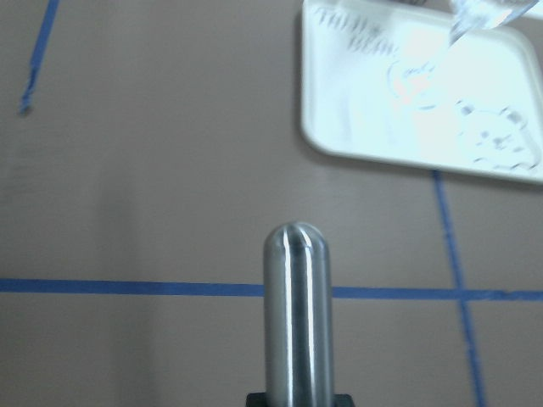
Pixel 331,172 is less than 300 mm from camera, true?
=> Nope.
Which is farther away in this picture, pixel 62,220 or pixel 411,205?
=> Pixel 411,205.
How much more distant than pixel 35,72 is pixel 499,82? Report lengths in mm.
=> 130 mm.
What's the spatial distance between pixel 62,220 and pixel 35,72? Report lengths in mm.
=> 155 mm.
